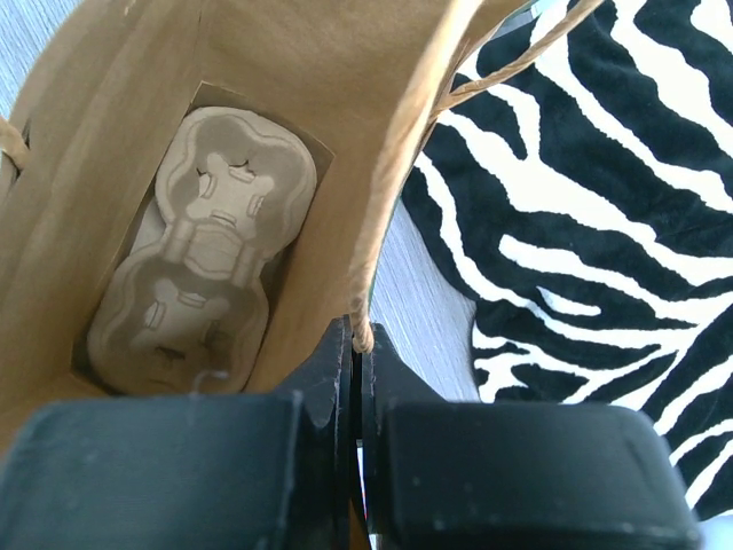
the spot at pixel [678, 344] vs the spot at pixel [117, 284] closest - The spot at pixel [117, 284]
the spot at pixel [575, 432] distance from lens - 1.3 inches
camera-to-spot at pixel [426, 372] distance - 18.9 inches
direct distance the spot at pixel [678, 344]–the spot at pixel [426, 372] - 9.6 inches
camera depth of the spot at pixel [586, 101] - 15.6 inches
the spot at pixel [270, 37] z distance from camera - 9.2 inches
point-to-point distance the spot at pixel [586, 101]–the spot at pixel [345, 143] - 10.0 inches
